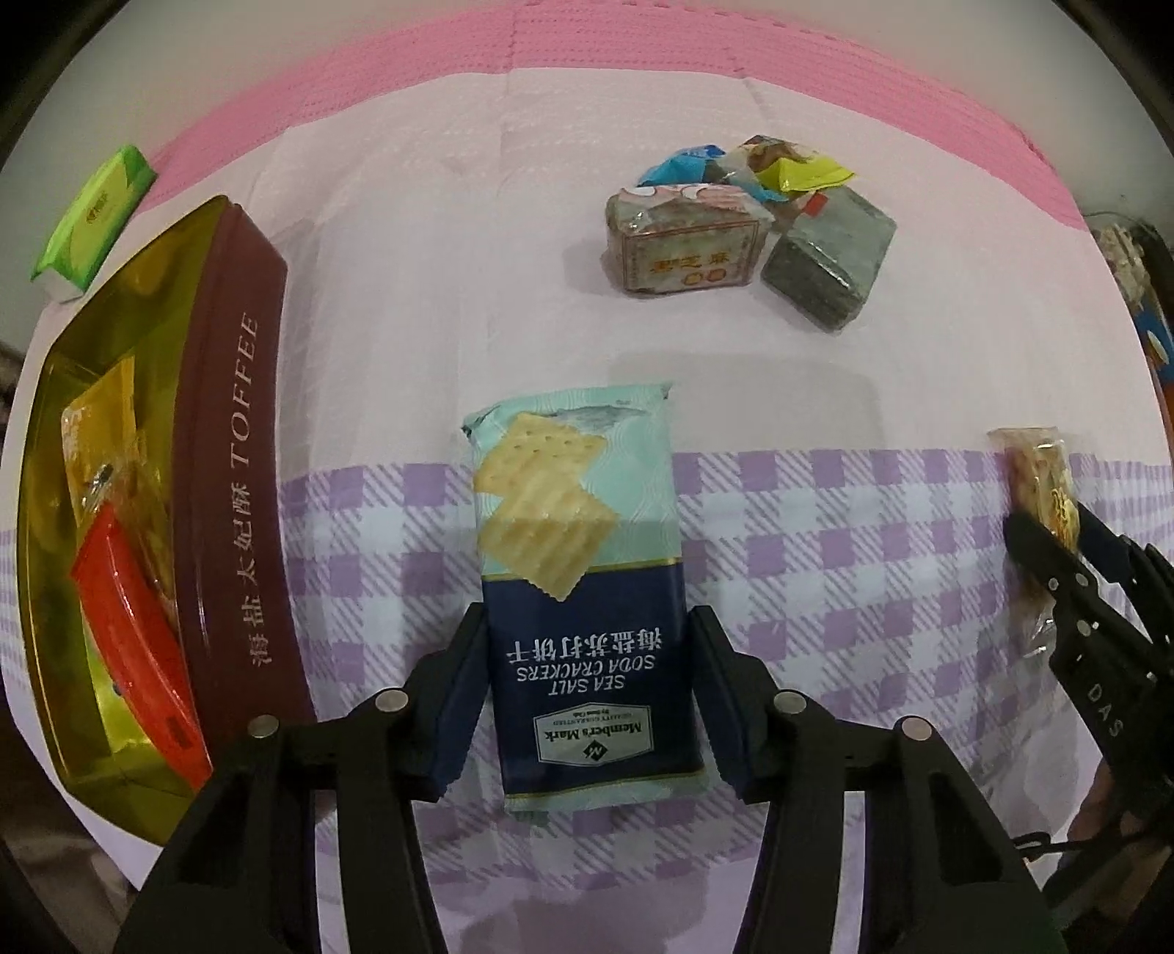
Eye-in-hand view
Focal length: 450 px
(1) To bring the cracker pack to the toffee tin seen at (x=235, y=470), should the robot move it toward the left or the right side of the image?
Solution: left
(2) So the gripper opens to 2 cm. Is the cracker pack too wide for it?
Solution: yes
